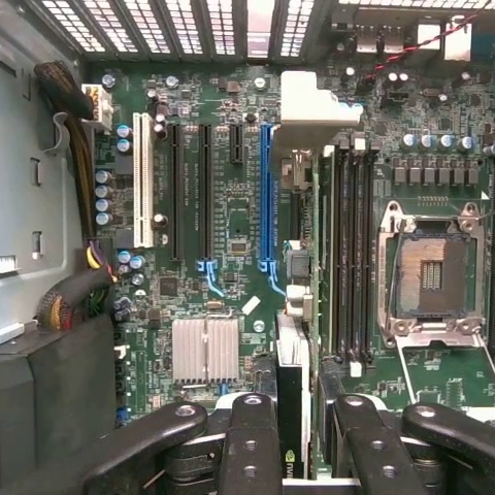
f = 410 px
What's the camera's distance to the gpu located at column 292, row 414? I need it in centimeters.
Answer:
I'd estimate 12.8cm.
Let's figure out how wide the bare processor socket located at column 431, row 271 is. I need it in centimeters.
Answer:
Approximately 4.8cm.
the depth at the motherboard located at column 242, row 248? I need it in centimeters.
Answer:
About 27.5cm.
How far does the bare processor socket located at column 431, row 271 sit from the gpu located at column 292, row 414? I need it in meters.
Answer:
0.193m
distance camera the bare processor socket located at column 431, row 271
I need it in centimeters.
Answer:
I'd estimate 28.5cm.
